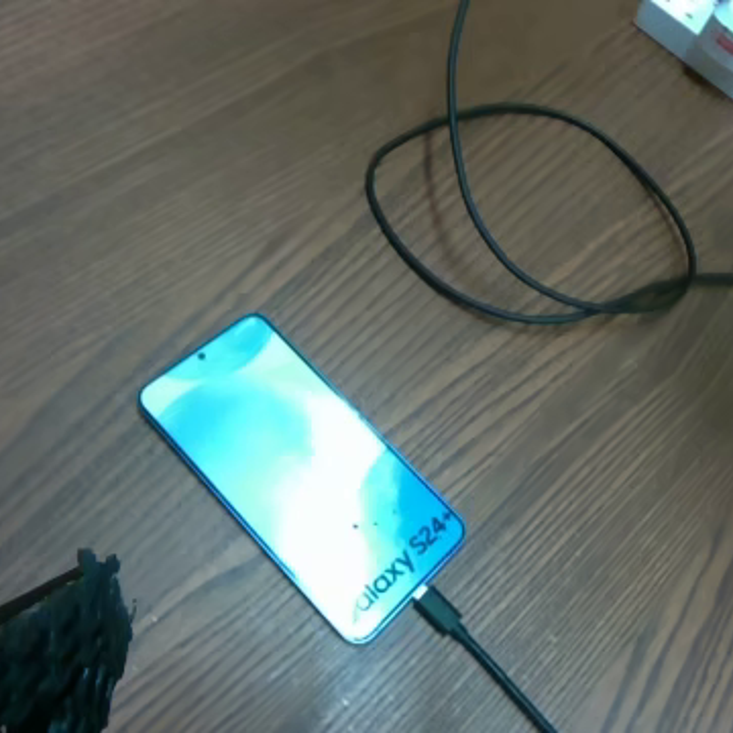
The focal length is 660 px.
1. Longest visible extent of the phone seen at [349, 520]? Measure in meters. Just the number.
0.156
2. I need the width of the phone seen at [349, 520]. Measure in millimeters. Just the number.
73
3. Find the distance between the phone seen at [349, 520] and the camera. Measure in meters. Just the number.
0.306
